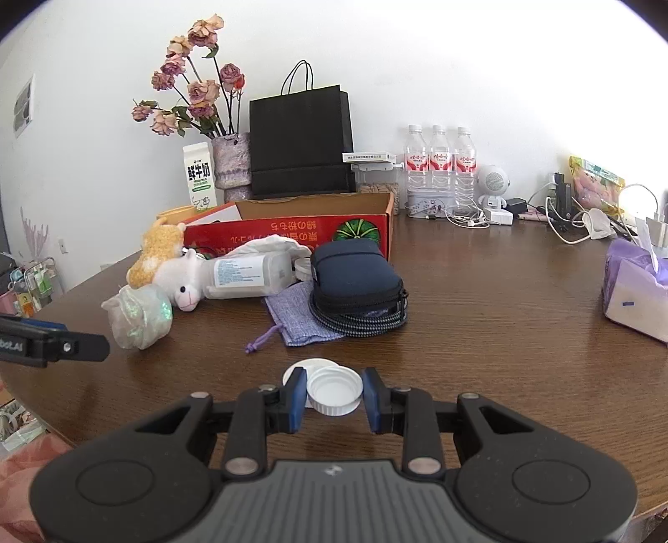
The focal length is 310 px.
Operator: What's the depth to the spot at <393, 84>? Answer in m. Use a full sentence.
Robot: The camera is separated from the spot at <393, 84> by 0.655 meters.
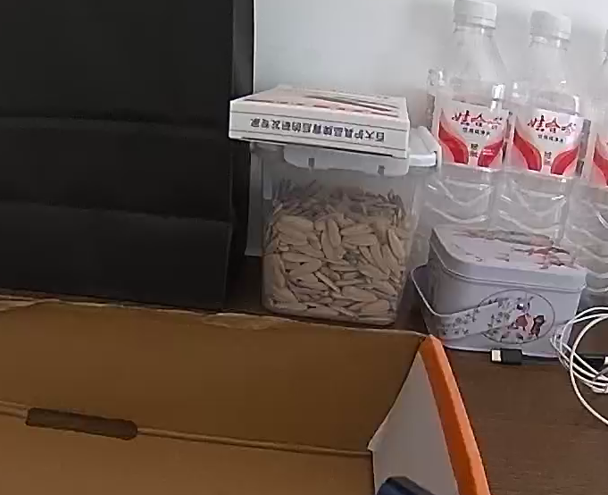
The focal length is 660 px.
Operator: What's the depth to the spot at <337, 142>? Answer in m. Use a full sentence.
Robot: The camera is separated from the spot at <337, 142> by 0.355 meters.
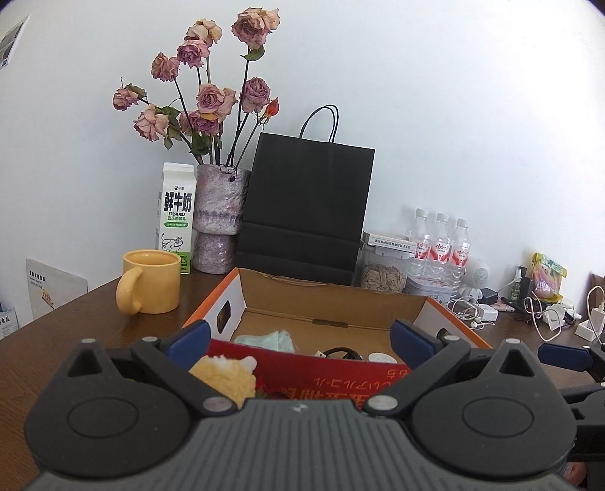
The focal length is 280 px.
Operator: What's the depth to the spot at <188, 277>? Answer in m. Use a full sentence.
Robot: The camera is separated from the spot at <188, 277> by 0.564 meters.
